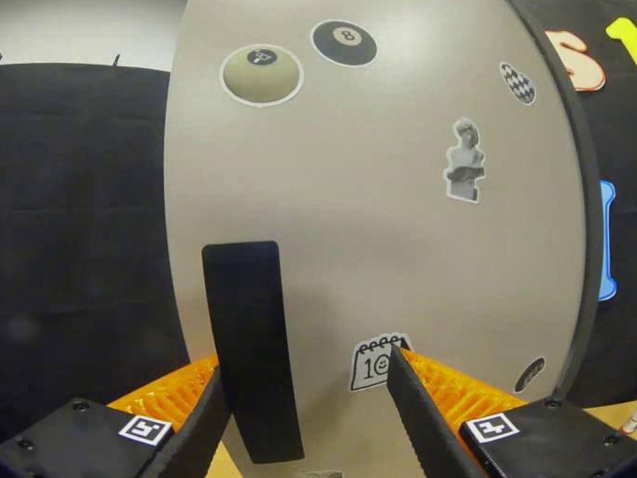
Question: From this vantage point, how far off is the surface at (x=148, y=265)?
Answer: Looks like 905 mm.

Question: Relative to the camera, is the surface at (x=116, y=52) nearer than the surface at (x=94, y=82)?
Answer: No

Question: Find the real distance, not the image one, between the surface at (x=65, y=166) and the surface at (x=117, y=72).
Answer: 496 mm

Question: I want to know how far the surface at (x=117, y=72) is from the camera.
Answer: Its depth is about 852 mm.

Question: is the surface at (x=152, y=195) closer than 400 mm to the camera
Answer: No

Question: depth from camera for the surface at (x=65, y=166)
Answer: Somewhere near 744 mm.

Question: Where along the depth axis is the surface at (x=123, y=292), counting from the camera?
Answer: Close to 839 mm.

